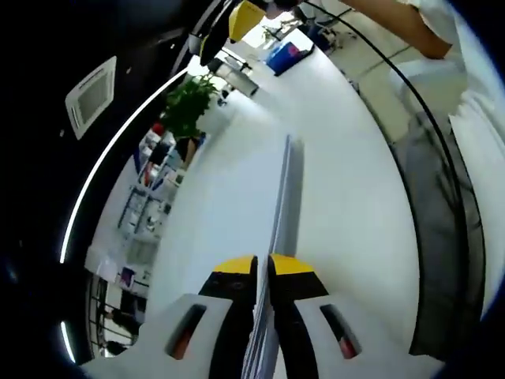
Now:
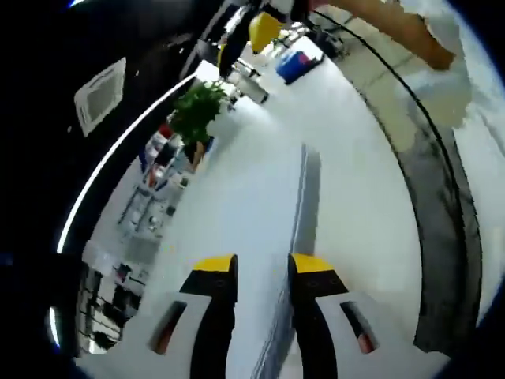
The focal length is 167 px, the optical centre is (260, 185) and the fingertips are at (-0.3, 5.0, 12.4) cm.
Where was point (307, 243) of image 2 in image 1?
[287, 243]
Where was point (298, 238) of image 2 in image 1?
[279, 239]
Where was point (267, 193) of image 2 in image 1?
[255, 188]
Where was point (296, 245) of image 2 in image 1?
[276, 246]
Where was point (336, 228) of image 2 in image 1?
[323, 225]
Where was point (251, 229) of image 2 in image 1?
[240, 227]
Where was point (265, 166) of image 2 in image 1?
[254, 160]
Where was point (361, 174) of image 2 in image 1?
[351, 166]
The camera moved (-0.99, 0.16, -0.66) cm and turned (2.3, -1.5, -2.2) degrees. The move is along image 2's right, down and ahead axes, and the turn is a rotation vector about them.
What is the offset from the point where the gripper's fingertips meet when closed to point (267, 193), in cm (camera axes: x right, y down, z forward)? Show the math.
Match in image 1: (255, 188)
Lens distortion: small
Corrected for the turn = (255, 188) rotated by (-2.3, 1.5, 2.2) degrees = (259, 195)
Shift in x = 259 - 267 = -8 px, too small to triangulate
Depth by eye ≈ 25.6 cm
Right of the camera = (x - centre x) × depth / focal length = (267 - 260) × 25.6 / 167 = 1.1 cm
Down from the camera = (y - centre y) × depth / focal length = (193 - 185) × 25.6 / 167 = 1.2 cm
Offset = (right, down, depth) - fingertips = (1.1, 1.2, 25.6) - (-0.3, 5.0, 12.4) = (1.4, -3.8, 13.2) cm
Would the fingertips close on that exact spot? no
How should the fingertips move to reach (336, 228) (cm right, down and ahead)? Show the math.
Match in image 1: (323, 225)
Lens distortion: small
Corrected for the turn = (323, 225) rotated by (-2.3, 1.5, 2.2) degrees = (327, 235)
Shift in x = 327 - 336 = -9 px, too small to triangulate
Depth by eye ≈ 13.5 cm
Right of the camera ≈ 6.8 cm
Down from the camera ≈ 3.9 cm
Offset = (right, down, depth) - fingertips = (6.8, 3.9, 13.5) - (-0.3, 5.0, 12.4) = (7.1, -1.1, 1.1) cm
Would the fingertips close on that exact spot? no
